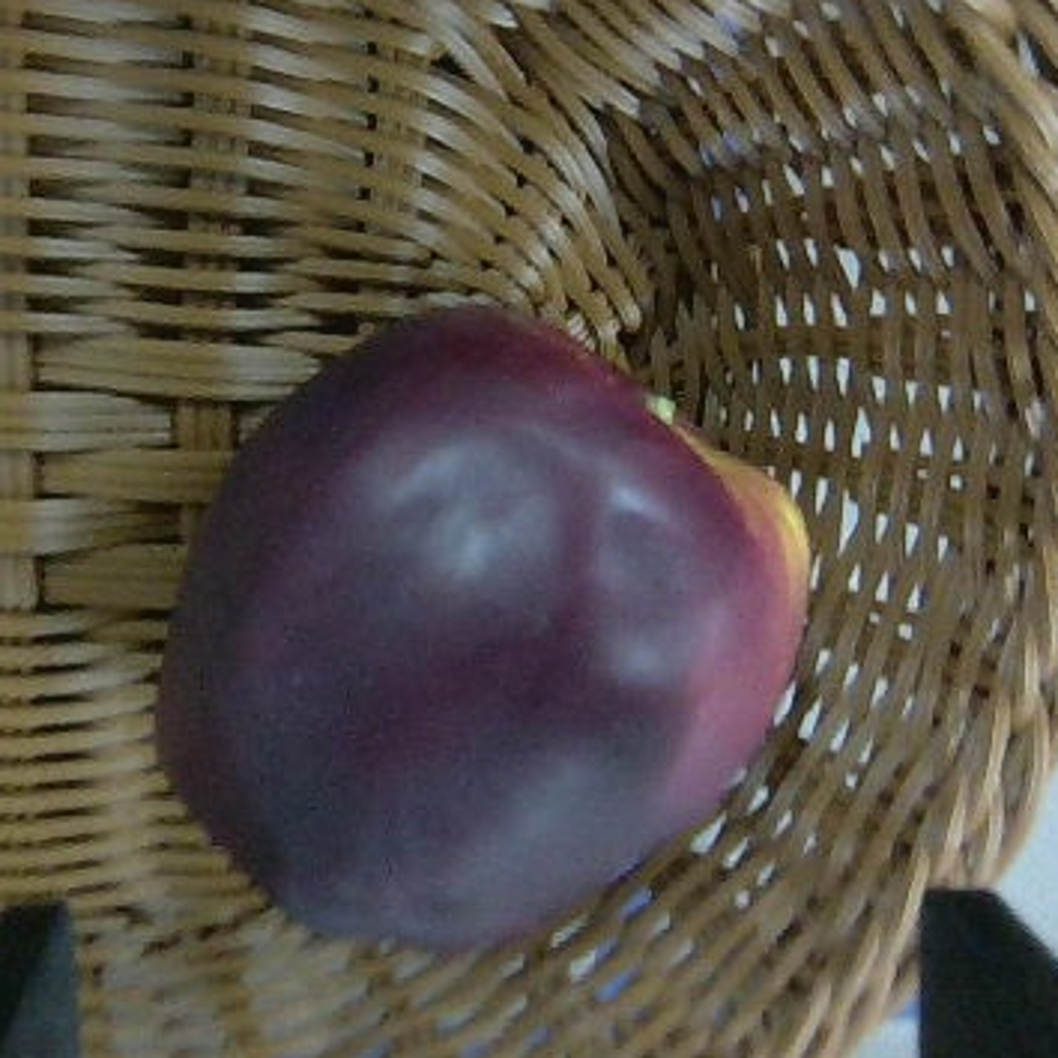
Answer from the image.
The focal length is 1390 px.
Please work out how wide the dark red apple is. 0.086 m, roughly.
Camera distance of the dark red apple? Estimated at 0.180 m.
